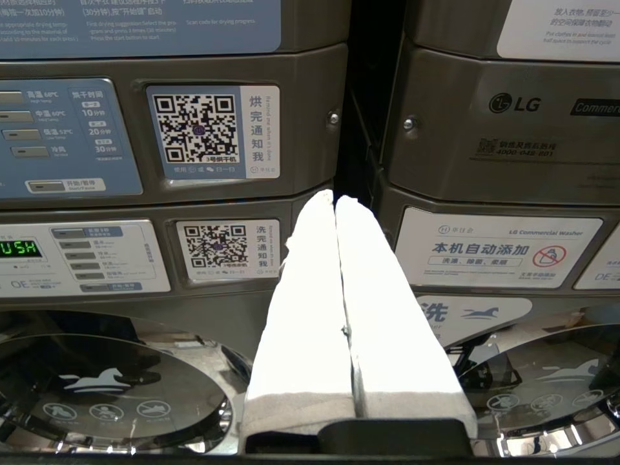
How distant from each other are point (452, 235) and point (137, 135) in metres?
0.304

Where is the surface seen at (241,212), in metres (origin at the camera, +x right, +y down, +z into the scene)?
(-0.064, -0.019, 0.393)

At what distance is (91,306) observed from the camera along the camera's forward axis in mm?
457

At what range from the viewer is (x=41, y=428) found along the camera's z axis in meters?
0.677

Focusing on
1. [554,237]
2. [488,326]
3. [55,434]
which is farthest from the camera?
[55,434]

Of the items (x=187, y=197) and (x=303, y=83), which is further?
(x=187, y=197)

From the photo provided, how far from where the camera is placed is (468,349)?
1.910 ft

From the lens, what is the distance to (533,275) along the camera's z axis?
0.467 m

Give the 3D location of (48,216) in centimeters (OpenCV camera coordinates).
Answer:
(-23.5, -1.5, 36.9)

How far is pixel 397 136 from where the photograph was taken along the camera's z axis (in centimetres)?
37.7

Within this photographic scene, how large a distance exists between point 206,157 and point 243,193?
4.6cm

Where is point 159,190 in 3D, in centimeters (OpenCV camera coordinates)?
(-13.1, -3.6, 36.4)

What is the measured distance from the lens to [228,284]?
46.2 cm

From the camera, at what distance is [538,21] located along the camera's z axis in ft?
0.944

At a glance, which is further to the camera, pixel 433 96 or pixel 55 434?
pixel 55 434

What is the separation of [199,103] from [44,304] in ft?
0.997

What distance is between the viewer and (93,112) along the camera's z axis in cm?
30.8

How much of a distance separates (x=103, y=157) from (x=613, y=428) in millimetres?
945

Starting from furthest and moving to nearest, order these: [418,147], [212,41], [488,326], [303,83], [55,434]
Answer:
[55,434]
[488,326]
[418,147]
[303,83]
[212,41]

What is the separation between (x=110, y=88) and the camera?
297mm

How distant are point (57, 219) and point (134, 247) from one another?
2.76 inches

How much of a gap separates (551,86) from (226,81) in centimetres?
24.1

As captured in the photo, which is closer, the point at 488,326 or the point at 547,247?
the point at 547,247
